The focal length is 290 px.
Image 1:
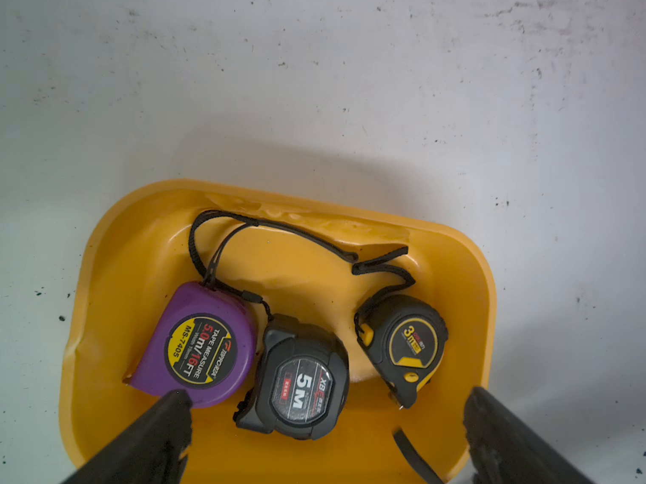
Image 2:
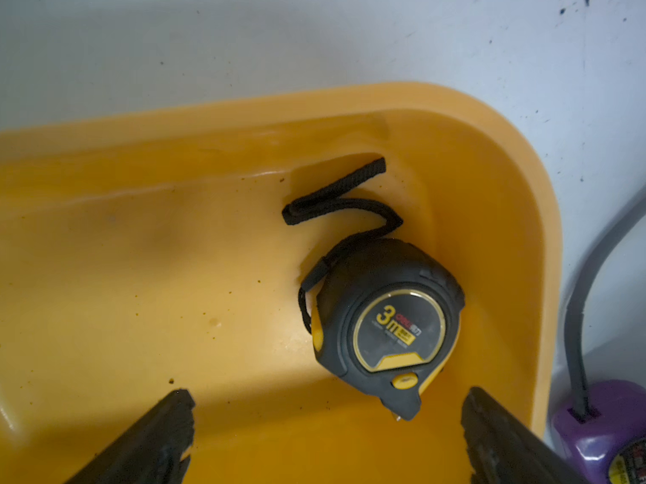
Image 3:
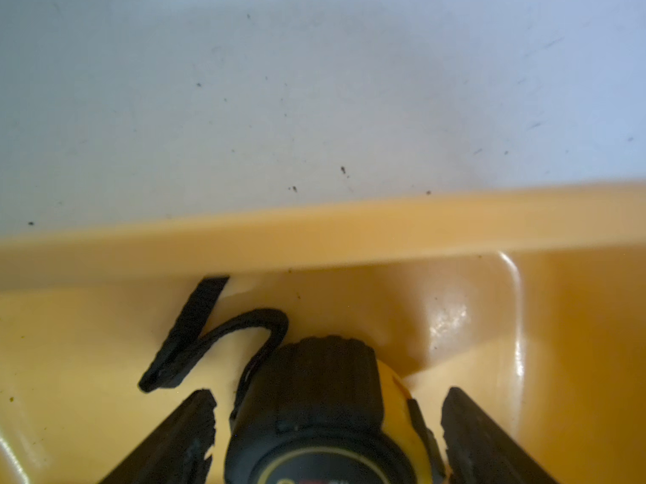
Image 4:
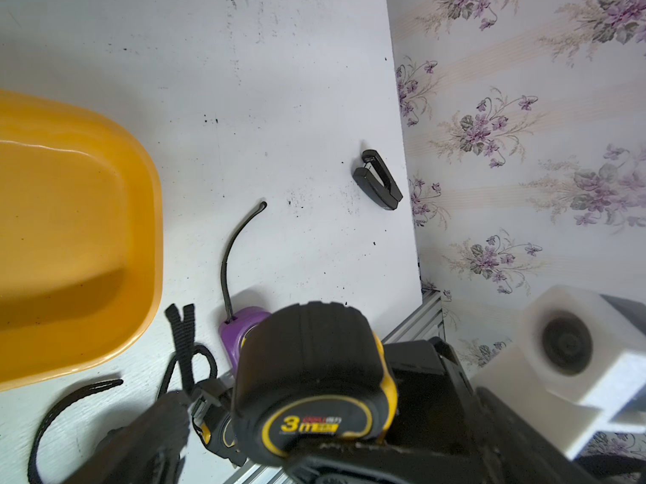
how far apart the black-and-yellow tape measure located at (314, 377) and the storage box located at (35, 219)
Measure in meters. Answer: 0.259 metres.
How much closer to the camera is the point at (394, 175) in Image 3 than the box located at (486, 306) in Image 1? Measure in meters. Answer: 0.098 metres.
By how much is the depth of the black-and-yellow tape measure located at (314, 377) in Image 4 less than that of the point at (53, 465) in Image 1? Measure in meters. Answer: 0.109 metres.
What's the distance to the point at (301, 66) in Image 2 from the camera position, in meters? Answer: 0.121 metres.
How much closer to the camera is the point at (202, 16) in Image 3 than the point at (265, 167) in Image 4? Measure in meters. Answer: 0.269 metres.
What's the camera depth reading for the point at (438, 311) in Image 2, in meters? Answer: 0.115 metres.
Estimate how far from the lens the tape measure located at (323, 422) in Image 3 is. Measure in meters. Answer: 0.071 metres.
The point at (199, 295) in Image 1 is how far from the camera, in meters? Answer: 0.187 metres.
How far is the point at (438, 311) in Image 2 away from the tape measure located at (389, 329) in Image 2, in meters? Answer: 0.021 metres.
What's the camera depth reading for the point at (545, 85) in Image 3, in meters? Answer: 0.082 metres.
